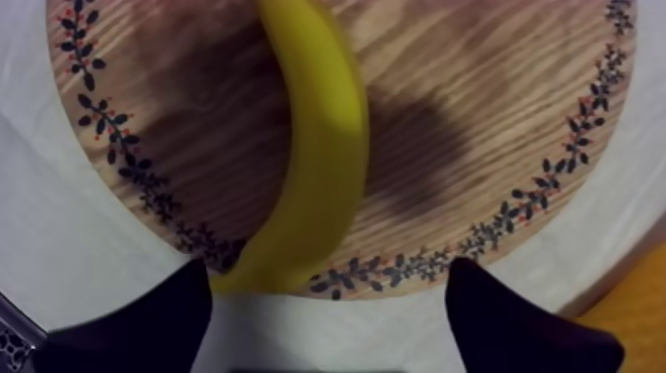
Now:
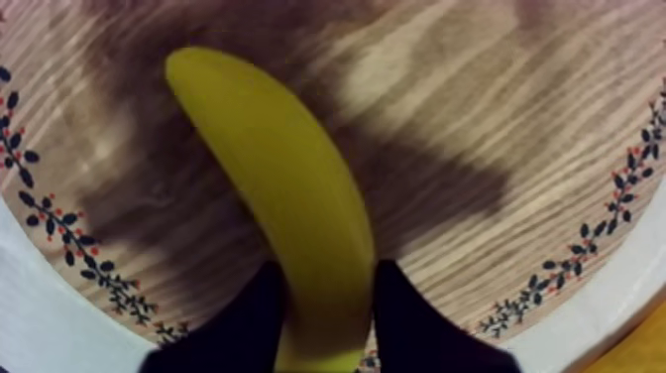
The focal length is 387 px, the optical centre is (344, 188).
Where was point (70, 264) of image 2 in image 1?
[111, 162]
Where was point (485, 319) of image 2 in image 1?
[463, 241]
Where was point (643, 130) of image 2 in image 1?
[592, 84]
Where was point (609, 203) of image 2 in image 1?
[566, 144]
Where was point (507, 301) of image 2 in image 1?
[483, 224]
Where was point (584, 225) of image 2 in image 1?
[545, 160]
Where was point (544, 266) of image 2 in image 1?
[513, 194]
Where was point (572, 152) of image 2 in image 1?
[530, 95]
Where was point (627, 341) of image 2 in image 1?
[601, 305]
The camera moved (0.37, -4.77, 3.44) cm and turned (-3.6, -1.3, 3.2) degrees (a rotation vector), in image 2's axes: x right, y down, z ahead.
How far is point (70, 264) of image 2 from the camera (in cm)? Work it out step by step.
Match in image 1: (111, 162)
Lens distortion: too large to triangulate
Depth by eye ≈ 12.8 cm
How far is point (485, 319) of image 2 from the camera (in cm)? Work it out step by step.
Match in image 1: (463, 241)
Lens distortion: too large to triangulate
Depth by eye ≈ 16.0 cm
